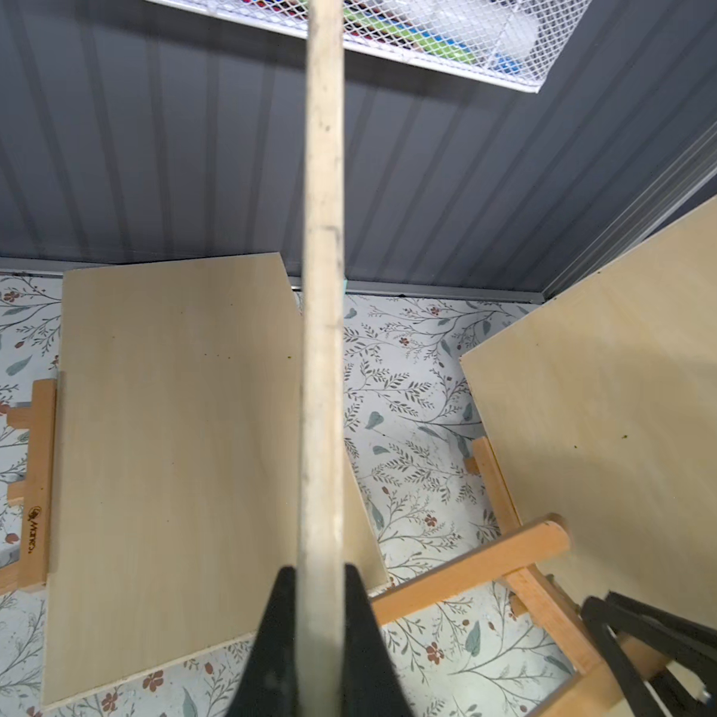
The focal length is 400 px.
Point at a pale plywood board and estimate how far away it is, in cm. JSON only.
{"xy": [181, 342], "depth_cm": 48.5}
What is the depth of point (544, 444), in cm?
44.6
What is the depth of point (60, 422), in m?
0.41
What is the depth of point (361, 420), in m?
0.53
